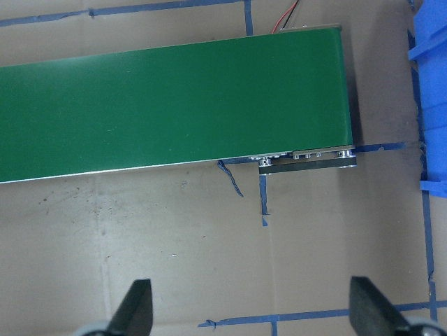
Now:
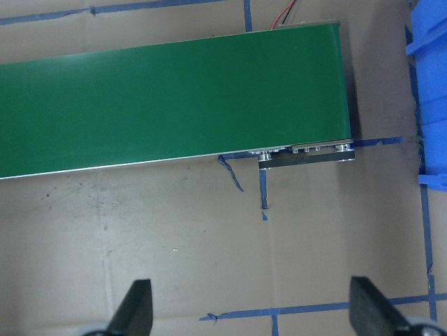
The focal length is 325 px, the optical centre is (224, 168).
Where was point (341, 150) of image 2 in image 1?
[343, 156]
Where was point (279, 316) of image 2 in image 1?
[278, 322]
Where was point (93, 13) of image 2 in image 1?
[92, 15]
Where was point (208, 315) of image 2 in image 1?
[207, 321]
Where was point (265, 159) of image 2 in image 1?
[265, 164]
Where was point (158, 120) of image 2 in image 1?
[158, 124]
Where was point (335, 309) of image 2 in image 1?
[335, 316]
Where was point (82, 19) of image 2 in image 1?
[81, 22]
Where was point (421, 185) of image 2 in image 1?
[423, 192]
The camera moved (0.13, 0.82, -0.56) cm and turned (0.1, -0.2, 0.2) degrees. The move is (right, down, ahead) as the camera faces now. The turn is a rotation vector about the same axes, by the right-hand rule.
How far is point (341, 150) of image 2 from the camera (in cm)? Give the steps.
Match in image 1: (343, 156)
Lens distortion: small
Corrected for the turn = (343, 156) rotated by (-0.1, 0.2, -0.2) degrees = (344, 156)
Parallax in y = 156 - 150 = 6 px, too small to triangulate
Estimated depth ≈ 41.6 cm
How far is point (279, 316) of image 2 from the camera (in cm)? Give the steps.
Match in image 1: (278, 322)
Lens distortion: small
Corrected for the turn = (278, 322) rotated by (-0.1, 0.2, -0.2) degrees = (280, 323)
Parallax in y = 323 - 316 = 7 px, too small to triangulate
Estimated depth ≈ 49.2 cm
